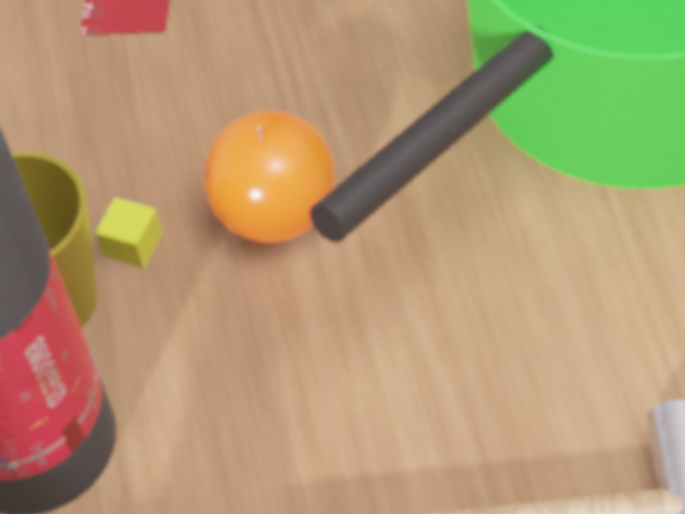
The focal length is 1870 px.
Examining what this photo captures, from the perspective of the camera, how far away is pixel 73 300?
0.99 m

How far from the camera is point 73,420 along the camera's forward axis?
36.22 inches

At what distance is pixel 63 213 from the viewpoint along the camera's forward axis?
101.0 centimetres

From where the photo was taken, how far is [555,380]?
97.5 cm

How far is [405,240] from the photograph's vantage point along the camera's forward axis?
103.4cm
